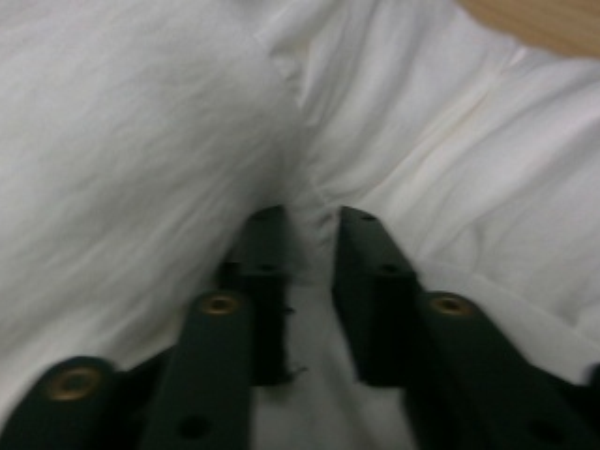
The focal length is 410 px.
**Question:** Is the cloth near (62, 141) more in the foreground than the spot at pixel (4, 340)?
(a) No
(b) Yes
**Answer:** a

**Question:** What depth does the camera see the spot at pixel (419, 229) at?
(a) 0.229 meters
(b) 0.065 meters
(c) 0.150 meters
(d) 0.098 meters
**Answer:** c

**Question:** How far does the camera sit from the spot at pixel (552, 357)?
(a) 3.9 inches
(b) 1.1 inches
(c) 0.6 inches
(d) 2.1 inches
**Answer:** a

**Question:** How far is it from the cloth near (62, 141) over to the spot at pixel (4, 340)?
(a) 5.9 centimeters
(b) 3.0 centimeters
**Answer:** a

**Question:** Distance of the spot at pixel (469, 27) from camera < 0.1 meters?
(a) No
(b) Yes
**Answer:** a

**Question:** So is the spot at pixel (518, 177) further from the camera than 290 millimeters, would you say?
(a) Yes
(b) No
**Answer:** b

